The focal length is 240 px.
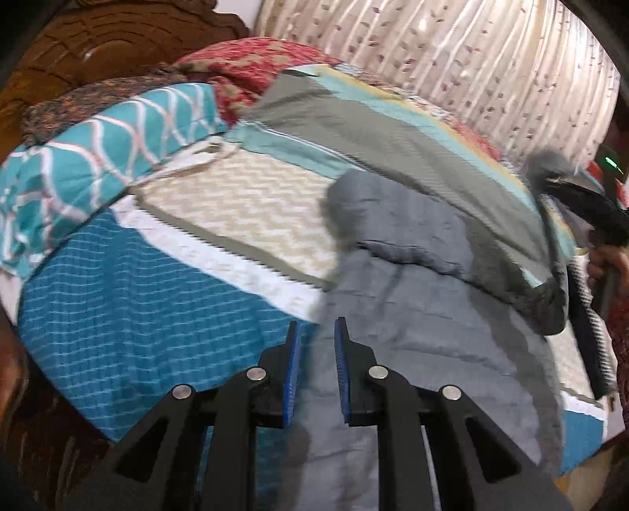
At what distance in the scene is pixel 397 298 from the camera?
0.24 metres

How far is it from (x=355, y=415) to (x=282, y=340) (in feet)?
0.54

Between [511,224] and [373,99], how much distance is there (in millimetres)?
551

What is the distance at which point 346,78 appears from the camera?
0.57m

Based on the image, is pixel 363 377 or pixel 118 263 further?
pixel 118 263

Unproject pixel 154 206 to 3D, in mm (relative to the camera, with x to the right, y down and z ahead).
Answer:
(-234, -89, 290)

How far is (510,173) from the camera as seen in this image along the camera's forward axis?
56.0cm

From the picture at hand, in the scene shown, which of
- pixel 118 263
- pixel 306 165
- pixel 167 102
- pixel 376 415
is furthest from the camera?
pixel 306 165

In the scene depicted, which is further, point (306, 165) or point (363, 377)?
point (306, 165)

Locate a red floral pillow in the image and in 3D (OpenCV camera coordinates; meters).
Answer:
[252, 74], at (-0.166, -0.515, 0.476)

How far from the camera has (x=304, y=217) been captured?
365mm

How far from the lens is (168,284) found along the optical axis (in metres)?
0.22

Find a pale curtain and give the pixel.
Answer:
(452, 66)

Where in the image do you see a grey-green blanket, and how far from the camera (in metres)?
(373, 129), 0.539 metres

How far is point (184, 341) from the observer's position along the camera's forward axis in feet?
0.62

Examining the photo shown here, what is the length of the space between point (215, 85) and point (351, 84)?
394 mm

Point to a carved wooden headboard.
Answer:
(102, 43)

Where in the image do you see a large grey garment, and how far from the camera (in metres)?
(424, 298), 0.254 metres

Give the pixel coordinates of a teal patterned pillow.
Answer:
[98, 157]

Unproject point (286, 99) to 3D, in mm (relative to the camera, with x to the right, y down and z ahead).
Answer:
(-74, -438, 517)

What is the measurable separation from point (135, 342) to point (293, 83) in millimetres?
678

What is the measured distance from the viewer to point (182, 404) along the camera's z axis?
58 millimetres

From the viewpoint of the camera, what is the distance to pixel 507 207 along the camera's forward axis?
0.53 meters
